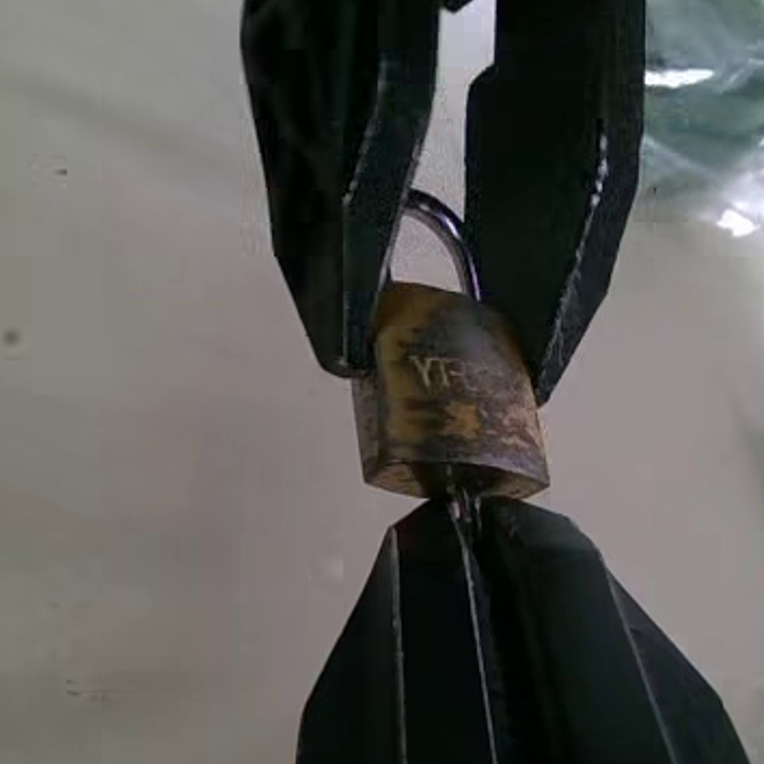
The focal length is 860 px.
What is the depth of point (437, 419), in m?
0.089
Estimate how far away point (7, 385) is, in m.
0.185
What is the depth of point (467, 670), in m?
0.066
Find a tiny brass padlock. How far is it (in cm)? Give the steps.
Location: (447, 417)
Opposite edges: (355, 390), (531, 390)
Apparent span = 531 - 355 = 176 px
Physical span: about 2.0 cm
Depth = focal length * physical span / apparent span = 860 * 2.0 / 176 = 9.8 cm
